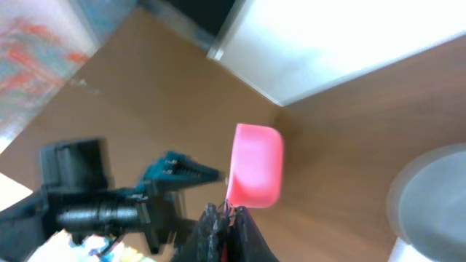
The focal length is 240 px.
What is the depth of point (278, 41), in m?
0.75
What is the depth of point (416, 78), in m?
0.47
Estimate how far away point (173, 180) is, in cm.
25.3
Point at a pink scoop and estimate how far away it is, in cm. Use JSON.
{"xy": [255, 182], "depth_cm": 10.5}
